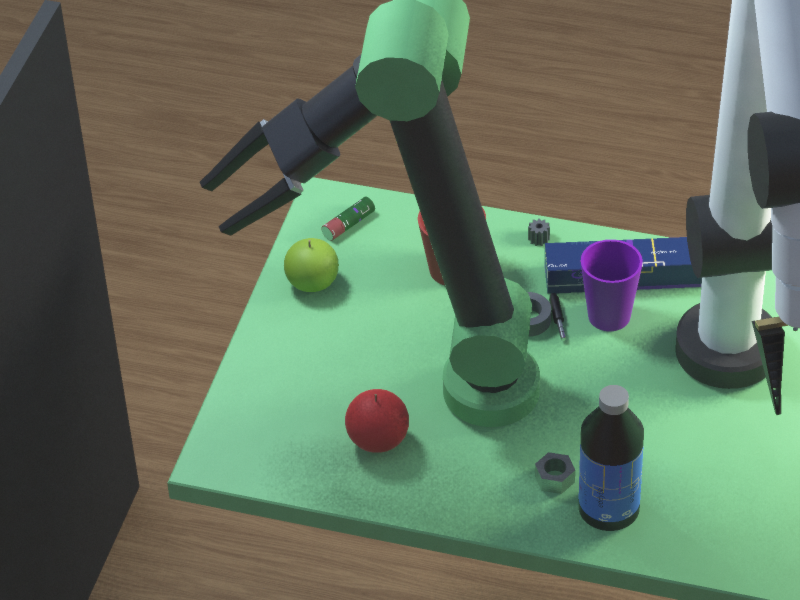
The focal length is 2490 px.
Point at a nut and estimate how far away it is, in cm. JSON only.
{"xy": [555, 465], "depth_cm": 270.5}
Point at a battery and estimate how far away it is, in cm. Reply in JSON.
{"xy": [348, 218], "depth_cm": 297.2}
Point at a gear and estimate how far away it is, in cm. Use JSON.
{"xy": [539, 232], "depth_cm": 294.3}
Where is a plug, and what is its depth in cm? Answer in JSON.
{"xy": [557, 314], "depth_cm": 286.0}
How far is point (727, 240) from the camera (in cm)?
264.6
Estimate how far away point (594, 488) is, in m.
2.609
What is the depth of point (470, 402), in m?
2.739
